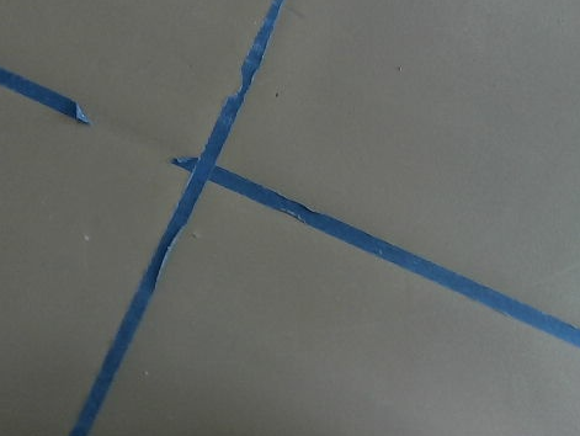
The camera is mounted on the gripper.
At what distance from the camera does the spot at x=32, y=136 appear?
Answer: 0.347 m
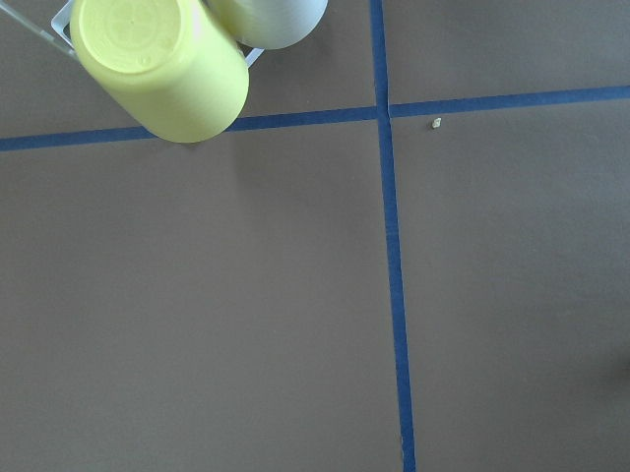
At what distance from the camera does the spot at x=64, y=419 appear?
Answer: 0.358 m
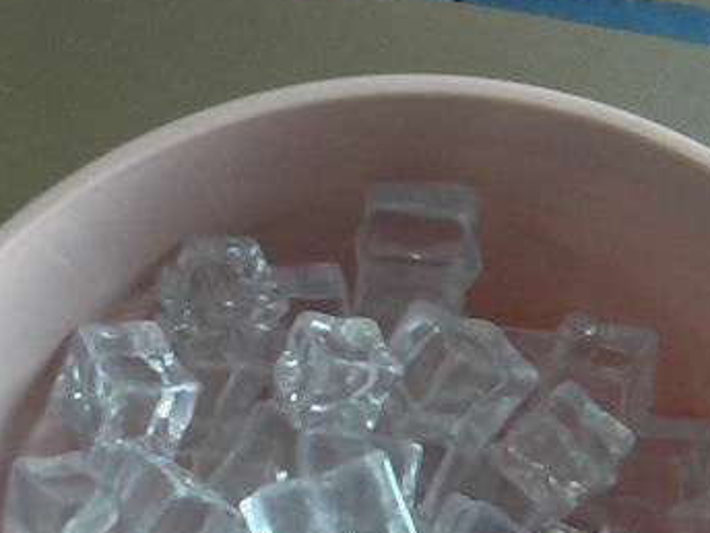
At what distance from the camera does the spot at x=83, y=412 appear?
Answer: 0.186 m
